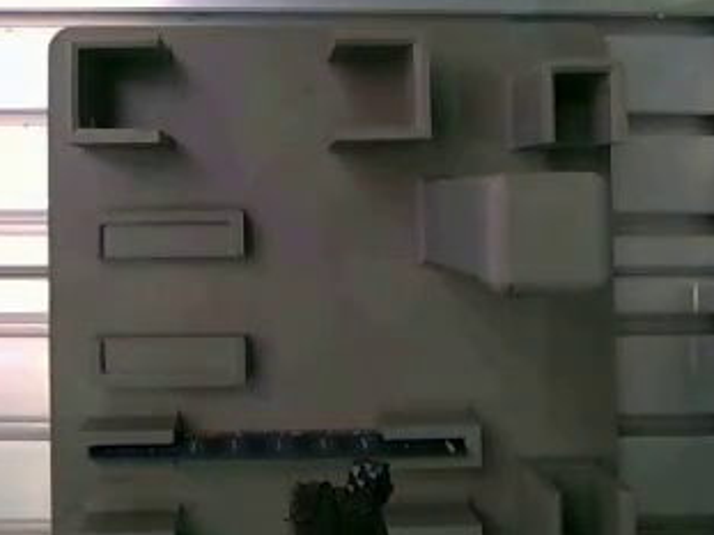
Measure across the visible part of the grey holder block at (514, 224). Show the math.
True span ~ 2.8 cm
Edges: (514, 173), (514, 292)
Span in the image = 292 - 173 = 119 px
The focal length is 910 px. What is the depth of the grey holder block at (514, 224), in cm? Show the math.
Distance = focal length * true span / span in the image = 910 * 2.8 / 119 = 21.4 cm
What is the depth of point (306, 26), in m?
0.354
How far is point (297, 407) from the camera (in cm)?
34.7
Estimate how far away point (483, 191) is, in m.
0.221
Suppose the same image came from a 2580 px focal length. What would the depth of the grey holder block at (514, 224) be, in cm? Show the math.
Distance = focal length * true span / span in the image = 2580 * 2.8 / 119 = 60.7 cm
